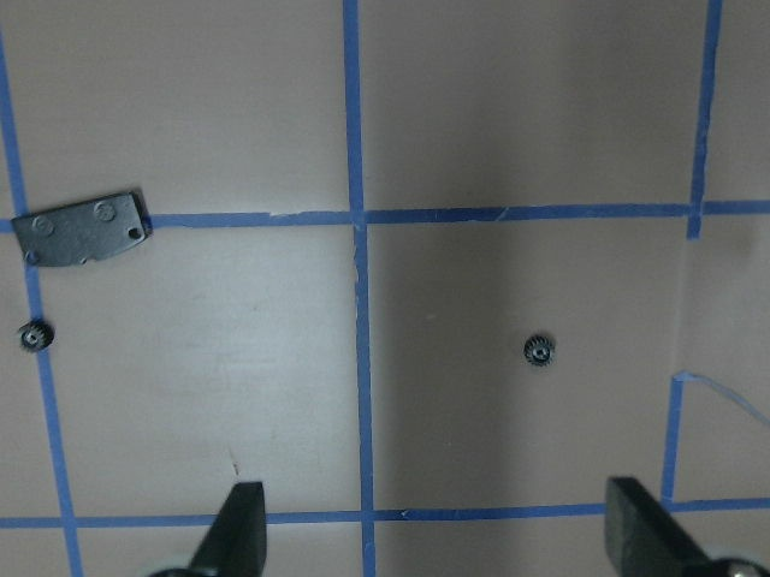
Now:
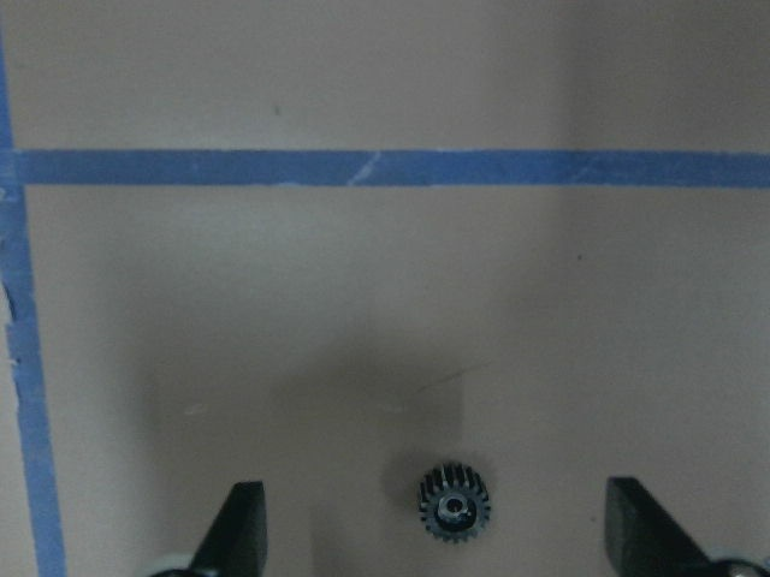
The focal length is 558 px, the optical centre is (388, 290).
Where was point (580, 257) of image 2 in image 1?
[588, 246]
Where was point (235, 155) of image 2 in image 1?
[452, 211]
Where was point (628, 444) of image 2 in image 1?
[610, 323]
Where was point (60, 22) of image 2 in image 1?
[387, 162]
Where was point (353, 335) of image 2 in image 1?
[496, 281]
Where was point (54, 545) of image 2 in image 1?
[365, 378]
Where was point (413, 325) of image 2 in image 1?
[521, 276]
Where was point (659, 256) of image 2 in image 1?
[620, 245]
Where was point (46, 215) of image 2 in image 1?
[375, 236]
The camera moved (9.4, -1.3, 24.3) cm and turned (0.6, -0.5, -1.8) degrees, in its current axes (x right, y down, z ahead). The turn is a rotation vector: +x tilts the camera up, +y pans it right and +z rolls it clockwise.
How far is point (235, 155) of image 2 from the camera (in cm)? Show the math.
Match in image 1: (452, 211)
Lens distortion: small
Without the rotation = (452, 211) rotated by (-0.6, 0.5, 1.8) degrees = (459, 219)
Shift in x = 459 - 235 = 224 px
Pixels from centre = 459 - 388 = 71 px
Depth = (focal length * move right - pixels from centre * move ahead) / shift = (558 * 9.4 - 71 * 24.3) / 224 = (5245.2 - 1725.3) / 224 = 3519.9 / 224 = 15.7 cm
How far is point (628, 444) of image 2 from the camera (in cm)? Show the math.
Match in image 1: (610, 323)
Lens distortion: small
Without the rotation = (610, 323) rotated by (-0.6, 0.5, 1.8) degrees = (615, 336)
Shift in y = 336 - 444 = -108 px
Pixels from centre = 336 - 290 = 46 px
Depth = (focal length * move down - pixels from centre * move ahead) / shift = (558 * (-1.3) - 46 * 24.3) / (-108) = (-725.4 - 1117.8) / (-108) = -1843.2 / (-108) = 17.1 cm
